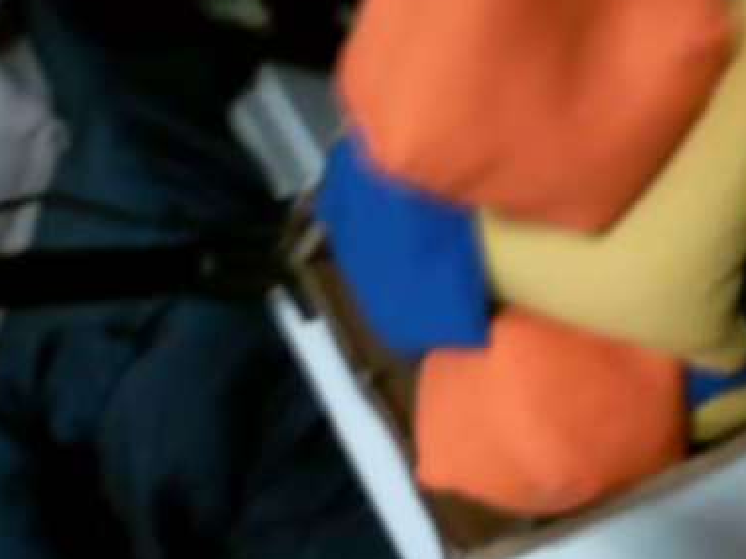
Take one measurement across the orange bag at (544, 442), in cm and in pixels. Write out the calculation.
Real size: about 5.5 cm
Endpoints: (525, 513), (576, 330)
Size in pixels = sqrt((576 - 525)^2 + (513 - 330)^2) = 190 px
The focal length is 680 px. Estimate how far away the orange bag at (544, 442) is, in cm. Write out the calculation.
Depth = focal length * real size / size in pixels = 680 * 5.5 / 190 = 19.7 cm
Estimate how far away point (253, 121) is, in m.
0.98
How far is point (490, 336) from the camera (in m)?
0.19
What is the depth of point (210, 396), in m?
0.54
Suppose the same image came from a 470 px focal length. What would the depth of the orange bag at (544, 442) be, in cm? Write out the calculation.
Depth = focal length * real size / size in pixels = 470 * 5.5 / 190 = 13.6 cm
